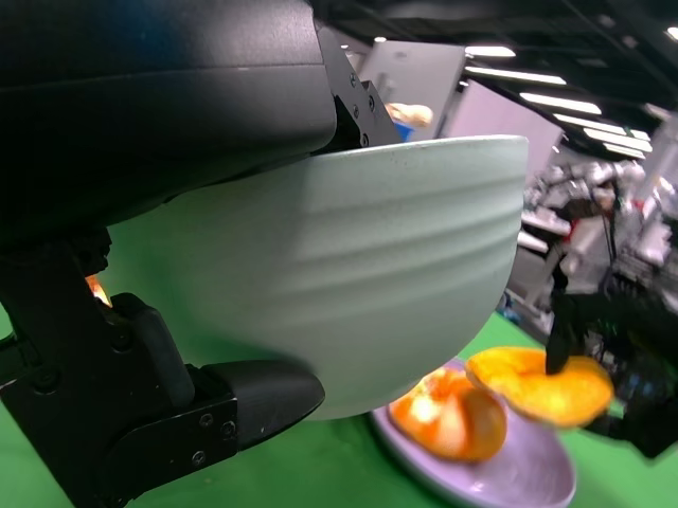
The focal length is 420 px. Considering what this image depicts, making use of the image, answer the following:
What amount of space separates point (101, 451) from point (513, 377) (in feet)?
1.017

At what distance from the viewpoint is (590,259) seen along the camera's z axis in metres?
2.318

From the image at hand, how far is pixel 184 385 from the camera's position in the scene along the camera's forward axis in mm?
74

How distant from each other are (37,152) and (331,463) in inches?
12.16

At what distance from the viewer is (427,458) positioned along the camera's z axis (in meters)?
0.338

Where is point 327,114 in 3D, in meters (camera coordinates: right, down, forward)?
(-0.003, -0.023, 0.069)

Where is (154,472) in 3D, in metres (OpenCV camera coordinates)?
(-0.033, 0.038, 0.072)

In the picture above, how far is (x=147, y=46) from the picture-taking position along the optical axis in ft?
0.164

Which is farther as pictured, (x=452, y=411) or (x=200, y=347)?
(x=452, y=411)

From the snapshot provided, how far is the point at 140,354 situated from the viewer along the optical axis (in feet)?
0.222

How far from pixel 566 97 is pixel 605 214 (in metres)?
2.322

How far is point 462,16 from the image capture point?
10.841 ft

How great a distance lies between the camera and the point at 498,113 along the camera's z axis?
10.045 feet

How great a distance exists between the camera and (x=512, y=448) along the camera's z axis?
38.5 cm

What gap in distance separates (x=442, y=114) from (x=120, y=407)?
47.13 inches

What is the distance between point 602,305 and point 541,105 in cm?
442.3

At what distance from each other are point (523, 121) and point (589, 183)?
1.160 metres

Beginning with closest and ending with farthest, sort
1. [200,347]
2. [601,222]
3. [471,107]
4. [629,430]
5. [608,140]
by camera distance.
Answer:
[200,347]
[629,430]
[601,222]
[471,107]
[608,140]

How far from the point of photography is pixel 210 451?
3.04 inches

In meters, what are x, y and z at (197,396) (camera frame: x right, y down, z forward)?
(-0.028, 0.027, 0.078)

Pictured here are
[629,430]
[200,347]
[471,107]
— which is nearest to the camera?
[200,347]

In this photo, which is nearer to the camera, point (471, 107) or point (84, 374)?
point (84, 374)
